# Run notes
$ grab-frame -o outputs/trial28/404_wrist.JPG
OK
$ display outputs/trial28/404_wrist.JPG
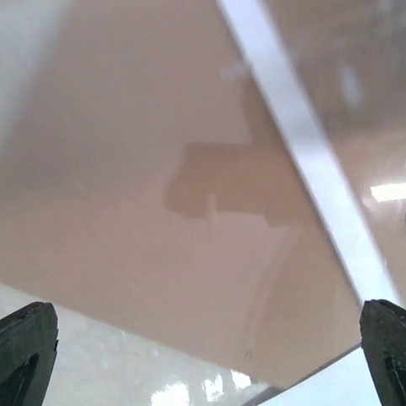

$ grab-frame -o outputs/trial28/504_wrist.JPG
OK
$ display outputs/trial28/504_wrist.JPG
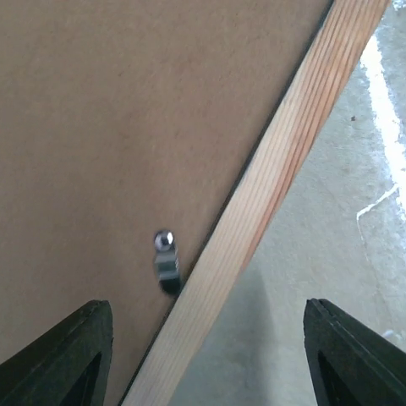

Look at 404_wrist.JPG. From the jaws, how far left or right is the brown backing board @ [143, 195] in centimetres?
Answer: 3.9 centimeters left
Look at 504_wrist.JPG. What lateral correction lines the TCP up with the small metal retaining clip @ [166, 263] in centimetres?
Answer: 1.6 centimeters left
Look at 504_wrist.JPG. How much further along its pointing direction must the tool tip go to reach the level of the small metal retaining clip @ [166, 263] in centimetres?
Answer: 3.4 centimeters
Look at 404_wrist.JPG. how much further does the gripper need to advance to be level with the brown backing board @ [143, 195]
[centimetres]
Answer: 11.3 centimeters
